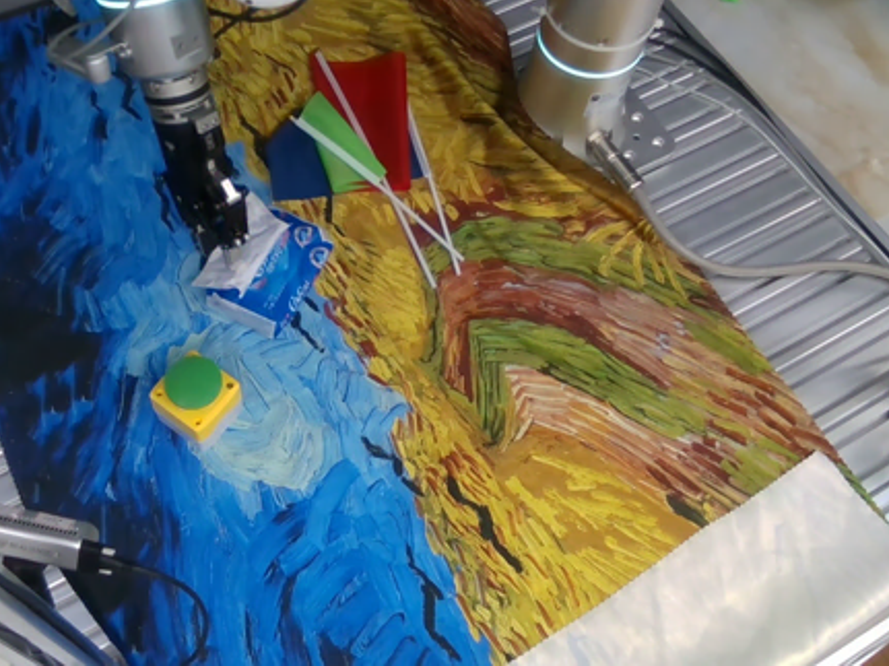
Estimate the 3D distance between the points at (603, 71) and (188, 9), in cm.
47.3
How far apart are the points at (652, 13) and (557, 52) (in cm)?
11.1
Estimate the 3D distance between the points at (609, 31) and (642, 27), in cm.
3.8
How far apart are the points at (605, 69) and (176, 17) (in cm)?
48.6
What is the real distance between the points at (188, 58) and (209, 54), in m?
0.026
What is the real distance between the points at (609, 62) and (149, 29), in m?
0.509
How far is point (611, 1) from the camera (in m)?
0.983
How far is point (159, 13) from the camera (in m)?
0.877
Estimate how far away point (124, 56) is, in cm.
91.4
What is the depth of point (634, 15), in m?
1.000
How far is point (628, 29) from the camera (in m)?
1.019
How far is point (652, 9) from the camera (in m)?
1.006
